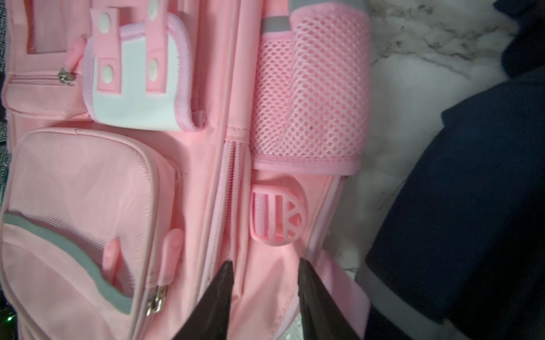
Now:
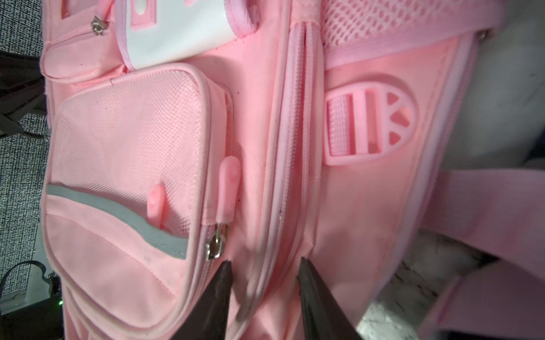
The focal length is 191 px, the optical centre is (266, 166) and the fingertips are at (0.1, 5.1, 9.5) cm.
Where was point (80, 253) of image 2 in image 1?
[36, 287]
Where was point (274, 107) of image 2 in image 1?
[209, 199]
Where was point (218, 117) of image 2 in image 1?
[166, 196]
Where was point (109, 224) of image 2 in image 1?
[67, 264]
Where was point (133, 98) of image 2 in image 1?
[95, 153]
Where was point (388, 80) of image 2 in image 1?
[291, 189]
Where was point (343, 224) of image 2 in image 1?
[261, 283]
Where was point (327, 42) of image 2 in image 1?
[256, 149]
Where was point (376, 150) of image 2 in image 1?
[280, 238]
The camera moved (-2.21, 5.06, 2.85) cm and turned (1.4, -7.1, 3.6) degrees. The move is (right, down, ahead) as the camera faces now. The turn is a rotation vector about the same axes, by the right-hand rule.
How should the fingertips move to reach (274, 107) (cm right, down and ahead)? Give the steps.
In image 1: (209, 199)
Lens distortion: small
Without the rotation = (209, 199) rotated by (-1.4, 7.1, -3.6) degrees = (236, 206)
Disparity in y = 206 - 107 = 99 px
Pixels from centre = 206 - 166 = 40 px
Depth = (focal length × move down - pixels from centre × move ahead) / disparity = (191 × 5.06 - 40 × 2.85) / 99 = (966.46 - 114) / 99 = 852.46 / 99 = 8.6 cm
Right of the camera ≈ 0.3 cm
Down from the camera ≈ -2.5 cm
Offset = (right, down, depth) - fingertips = (0.3, -2.5, 8.6) - (0.1, 5.1, 9.5) = (0.2, -7.6, -0.9) cm
Would the fingertips close on that exact spot? no
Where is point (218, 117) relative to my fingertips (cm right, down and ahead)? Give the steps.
In image 1: (166, 196)
Lens distortion: small
Without the rotation = (166, 196) rotated by (-1.4, 7.1, -3.6) degrees = (196, 204)
Disparity in y = 204 - 117 = 87 px
Pixels from centre = 204 - 166 = 38 px
Depth = (focal length × move down - pixels from centre × move ahead) / disparity = (191 × 5.06 - 38 × 2.85) / 87 = (966.46 - 108.3) / 87 = 858.16 / 87 = 9.9 cm
Right of the camera = (x - centre x) × depth / focal length = (218 - 266) × 9.9 / 191 = -2.5 cm
Down from the camera = (y - centre y) × depth / focal length = (117 - 166) × 9.9 / 191 = -2.5 cm
Offset = (right, down, depth) - fingertips = (-2.5, -2.5, 9.9) - (0.1, 5.1, 9.5) = (-2.6, -7.6, 0.4) cm
Would the fingertips close on that exact spot? no
